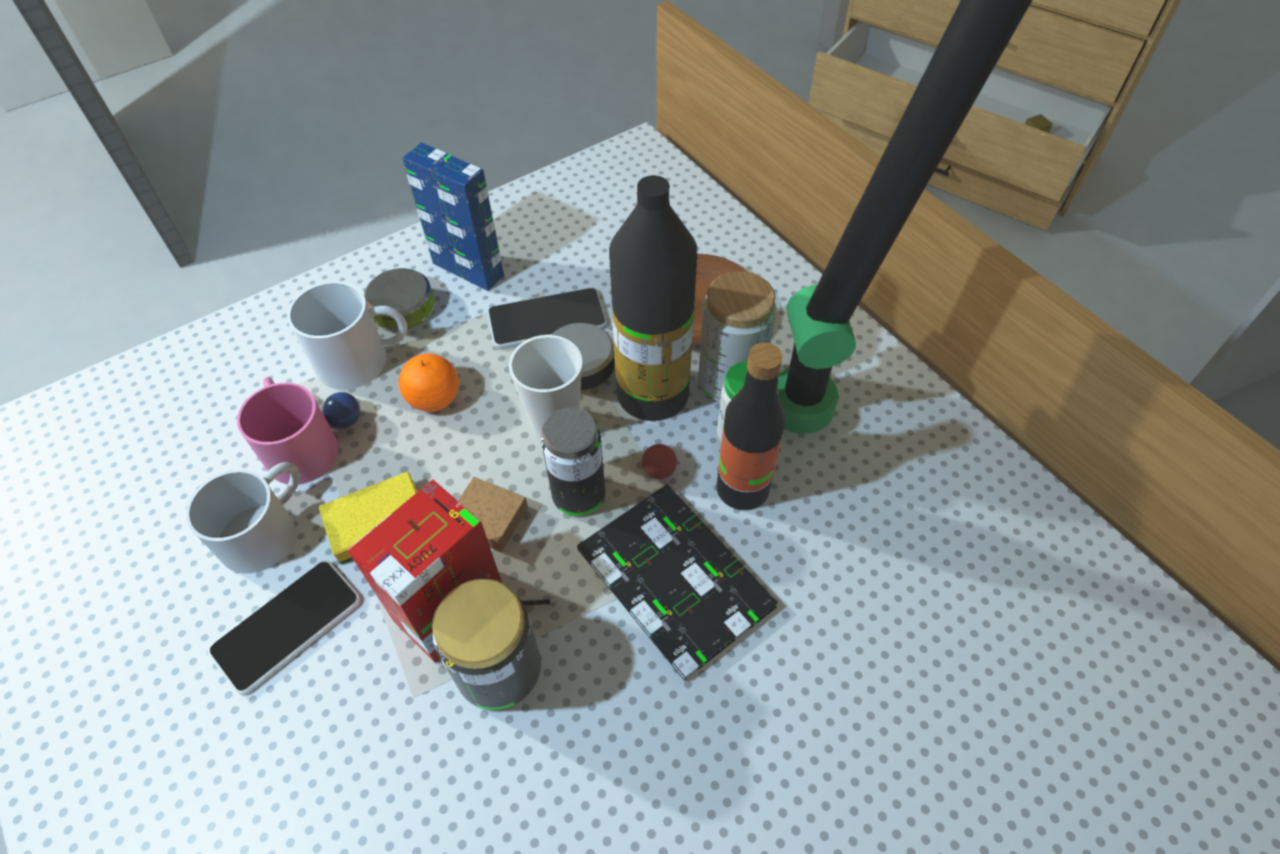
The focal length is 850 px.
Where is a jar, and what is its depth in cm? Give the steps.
Pixel: (733, 325)
Edge pixels: (701, 334), (770, 339)
Apparent span = √((770 − 701)² + (339 − 334)²) = 69 px
Actual span ≈ 7.5 cm
Depth = focal length × actual span / apparent span = 850 × 7.5 / 69 = 92.4 cm
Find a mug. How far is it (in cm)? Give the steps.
Pixel: (348, 347)
Edge pixels: (292, 301), (384, 363)
Apparent span = √((384 − 292)² + (363 − 301)²) = 111 px
Actual span ≈ 12.6 cm
Depth = focal length × actual span / apparent span = 850 × 12.6 / 111 = 96.5 cm
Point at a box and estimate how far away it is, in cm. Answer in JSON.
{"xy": [423, 559], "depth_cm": 73.0}
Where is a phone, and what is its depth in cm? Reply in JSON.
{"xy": [544, 316], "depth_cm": 109.3}
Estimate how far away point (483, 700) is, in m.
0.787
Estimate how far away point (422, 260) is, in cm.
116.6
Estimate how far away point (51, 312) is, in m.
2.082
